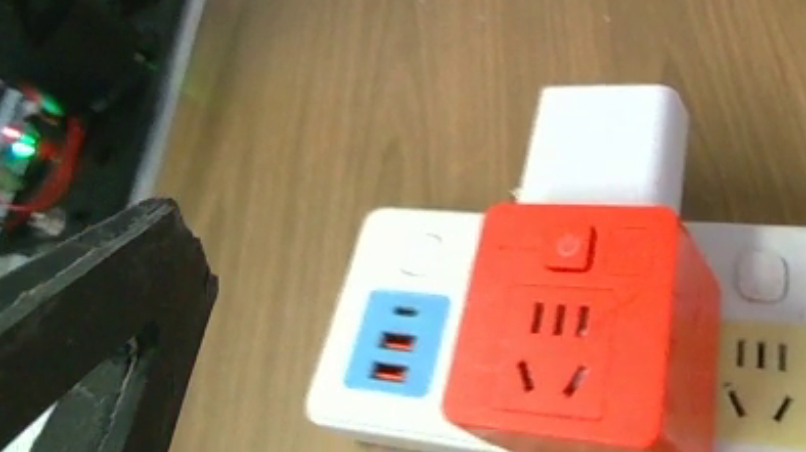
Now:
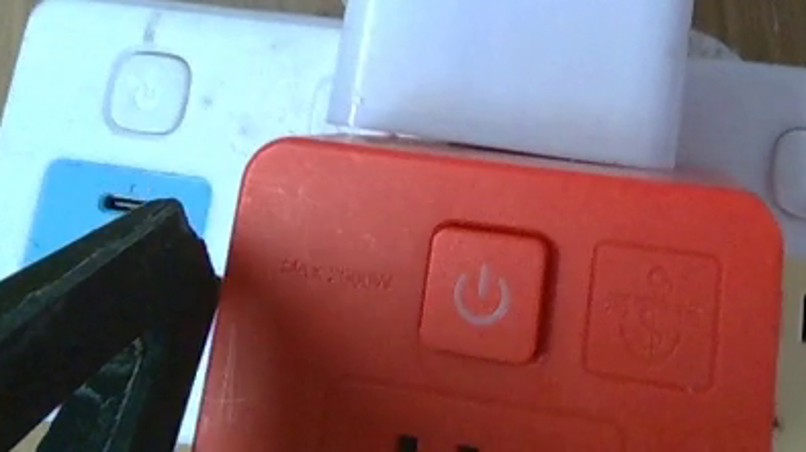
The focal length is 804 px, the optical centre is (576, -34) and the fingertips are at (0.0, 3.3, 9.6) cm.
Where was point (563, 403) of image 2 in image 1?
[596, 285]
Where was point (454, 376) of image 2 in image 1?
[556, 278]
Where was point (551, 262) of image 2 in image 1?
[593, 235]
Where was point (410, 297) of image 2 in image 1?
[541, 252]
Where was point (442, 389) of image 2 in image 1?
[551, 284]
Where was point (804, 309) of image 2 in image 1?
[758, 350]
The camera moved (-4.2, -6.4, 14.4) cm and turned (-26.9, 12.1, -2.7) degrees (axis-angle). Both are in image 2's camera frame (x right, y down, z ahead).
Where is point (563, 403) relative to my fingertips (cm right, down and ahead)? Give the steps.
Same point in image 1: (596, 285)
Lens distortion: small
Corrected for the turn = (596, 285) rotated by (26.9, -12.1, 2.7) degrees = (420, -111)
Parallax in y = -111 - 403 = -514 px
Pixels from centre = -111 - (-34) = -77 px
Depth = (focal length * move down - pixels from centre * move ahead) / parallax = (804 * (-6.4) - (-77) * 14.4) / (-514) = (-5145.6 - (-1108.8)) / (-514) = -4036.8 / (-514) = 7.9 cm
Right of the camera = (x - centre x) * depth / focal length = (563 - 576) * 7.9 / 804 = -0.1 cm
Down from the camera = (y - centre y) * depth / focal length = (403 - (-34)) * 7.9 / 804 = 4.3 cm
Offset = (right, down, depth) - fingertips = (-0.1, 4.3, 7.9) - (0.0, 3.3, 9.6) = (-0.1, 1.0, -1.7) cm
Between the fingers? yes
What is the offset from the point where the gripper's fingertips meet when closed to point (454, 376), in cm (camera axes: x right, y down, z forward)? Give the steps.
Same point in image 1: (556, 278)
Lens distortion: small
Corrected for the turn = (556, 278) rotated by (26.9, -12.1, 2.7) degrees = (381, -118)
Parallax in y = -118 - 376 = -494 px
Pixels from centre = -118 - (-34) = -84 px
Depth = (focal length * move down - pixels from centre * move ahead) / parallax = (804 * (-6.4) - (-84) * 14.4) / (-494) = (-5145.6 - (-1209.6)) / (-494) = -3936 / (-494) = 8.0 cm
Right of the camera = (x - centre x) * depth / focal length = (454 - 576) * 8.0 / 804 = -1.2 cm
Down from the camera = (y - centre y) * depth / focal length = (376 - (-34)) * 8.0 / 804 = 4.1 cm
Offset = (right, down, depth) - fingertips = (-1.2, 4.1, 8.0) - (0.0, 3.3, 9.6) = (-1.2, 0.8, -1.6) cm
Between the fingers? yes
